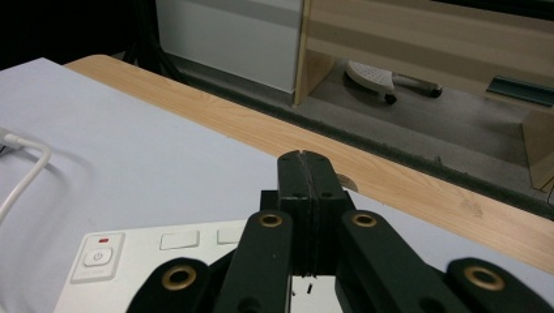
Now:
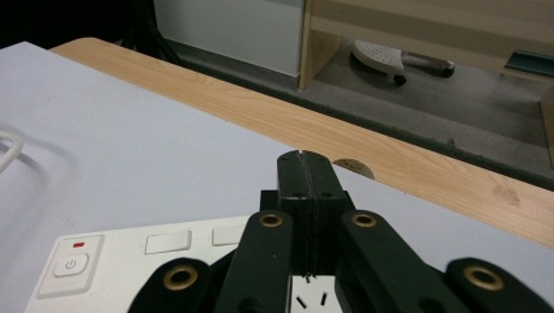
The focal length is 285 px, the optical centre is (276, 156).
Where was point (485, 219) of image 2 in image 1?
[452, 229]
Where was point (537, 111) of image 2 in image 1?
[519, 132]
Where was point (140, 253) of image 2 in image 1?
[156, 249]
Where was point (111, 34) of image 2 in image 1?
[114, 47]
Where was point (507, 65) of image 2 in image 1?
[489, 90]
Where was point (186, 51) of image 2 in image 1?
[185, 65]
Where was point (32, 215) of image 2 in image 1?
[57, 216]
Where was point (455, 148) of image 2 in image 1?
[441, 165]
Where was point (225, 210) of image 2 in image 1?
[227, 215]
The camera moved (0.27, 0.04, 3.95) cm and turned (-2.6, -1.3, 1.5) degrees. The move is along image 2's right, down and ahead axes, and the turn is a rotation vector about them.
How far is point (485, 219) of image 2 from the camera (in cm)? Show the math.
In image 1: (452, 229)
Lens distortion: small
Without the rotation = (452, 229) rotated by (2.6, 1.3, -1.5) degrees = (461, 212)
Disparity in x = 461 − 485 = -24 px
Pixels from centre = 461 − 276 = 185 px
Depth = (focal length × move right − pixels from centre × move ahead) / disparity = (285 × 0.27 − 185 × 3.95) / (-24) = (76.95 − 730.75) / (-24) = -653.8 / (-24) = 27.2 cm
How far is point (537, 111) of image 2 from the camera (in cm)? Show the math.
In image 1: (519, 132)
Lens distortion: small
Without the rotation = (519, 132) rotated by (2.6, 1.3, -1.5) degrees = (531, 112)
Disparity in x = 531 − 537 = -6 px, too small to triangulate
Depth ≈ 147.4 cm
